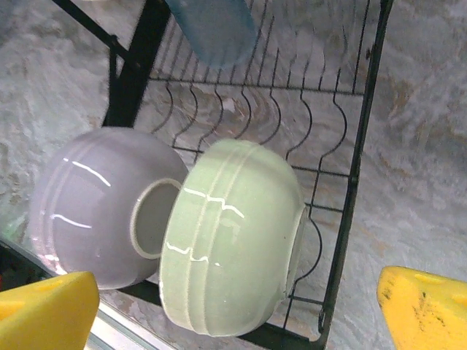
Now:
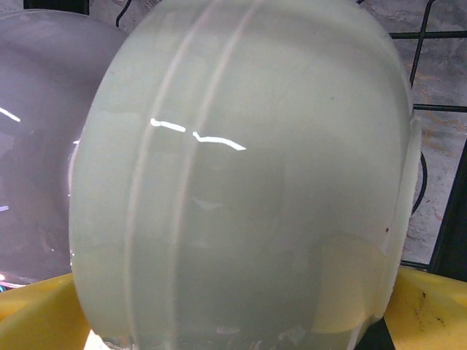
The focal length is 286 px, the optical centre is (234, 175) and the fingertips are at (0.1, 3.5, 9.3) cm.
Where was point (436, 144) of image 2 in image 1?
[326, 222]
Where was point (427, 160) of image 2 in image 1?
[323, 232]
